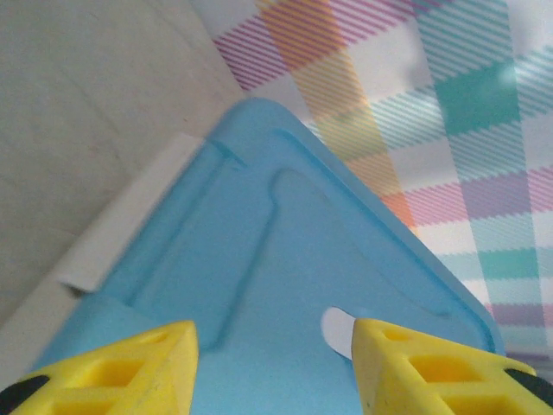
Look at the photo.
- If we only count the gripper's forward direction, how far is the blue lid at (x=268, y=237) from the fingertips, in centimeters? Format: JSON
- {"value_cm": 11.1}
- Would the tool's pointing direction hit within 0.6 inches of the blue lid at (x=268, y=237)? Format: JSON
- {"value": false}
